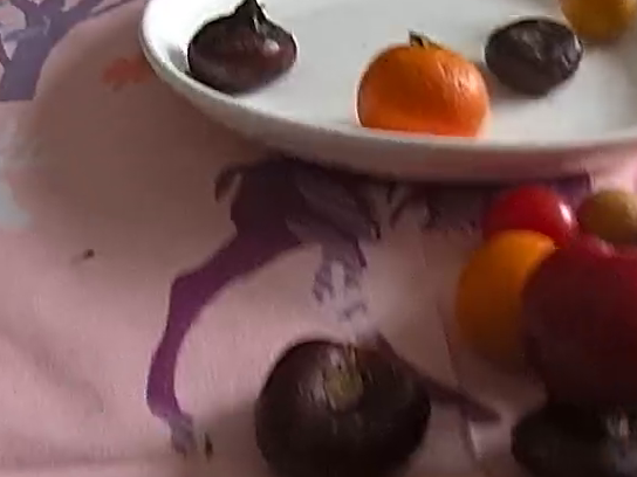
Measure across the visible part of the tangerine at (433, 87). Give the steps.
Real size ≈ 4.4 cm
Opposite edges: (360, 81), (489, 93)
Size in the image = √((489 - 360)² + (93 - 81)²) = 130 px
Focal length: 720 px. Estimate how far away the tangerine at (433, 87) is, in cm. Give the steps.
Depth = focal length · real size / size in the image = 720 · 4.4 / 130 = 24.4 cm
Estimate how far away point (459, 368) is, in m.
0.200
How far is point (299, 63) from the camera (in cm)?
30.0
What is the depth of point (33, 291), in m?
0.210
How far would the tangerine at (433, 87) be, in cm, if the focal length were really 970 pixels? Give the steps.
Depth = focal length · real size / size in the image = 970 · 4.4 / 130 = 32.8 cm
